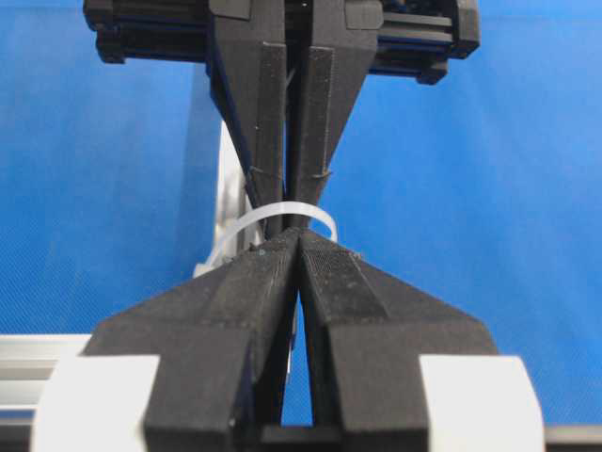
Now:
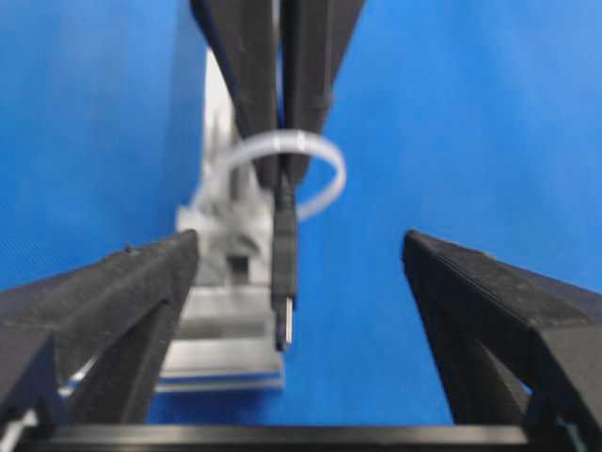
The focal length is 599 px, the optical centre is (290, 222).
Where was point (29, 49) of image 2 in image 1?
[63, 125]
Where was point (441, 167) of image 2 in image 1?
[420, 232]
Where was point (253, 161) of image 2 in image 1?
[260, 221]
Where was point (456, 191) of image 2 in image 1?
[433, 253]
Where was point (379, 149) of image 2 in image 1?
[367, 216]
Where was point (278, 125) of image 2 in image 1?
[282, 194]
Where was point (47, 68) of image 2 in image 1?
[79, 141]
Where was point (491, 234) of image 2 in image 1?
[463, 291]
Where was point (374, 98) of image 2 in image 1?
[363, 172]
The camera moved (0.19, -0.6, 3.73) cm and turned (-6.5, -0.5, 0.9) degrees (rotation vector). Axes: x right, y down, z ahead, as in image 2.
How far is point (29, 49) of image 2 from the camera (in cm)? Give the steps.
Match in image 1: (63, 125)
Lens distortion: small
Corrected for the turn = (63, 125) rotated by (6.5, 0.5, -0.9) degrees = (61, 58)
Disparity in x = 61 − 29 = 32 px
Pixels from centre = 61 − 290 = -229 px
Depth = (focal length × move right − pixels from centre × move ahead) / disparity = (599 × 0.19 − (-229) × 3.73) / 32 = (113.81 − (-854.17)) / 32 = 967.98 / 32 = 30.2 cm
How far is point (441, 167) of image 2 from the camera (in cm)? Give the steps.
Match in image 1: (420, 232)
Lens distortion: small
Corrected for the turn = (420, 232) rotated by (6.5, 0.5, -0.9) degrees = (426, 162)
Disparity in x = 426 − 441 = -15 px
Pixels from centre = 426 − 290 = 136 px
Depth = (focal length × move right − pixels from centre × move ahead) / disparity = (599 × 0.19 − 136 × 3.73) / (-15) = (113.81 − 507.28) / (-15) = -393.47 / (-15) = 26.2 cm
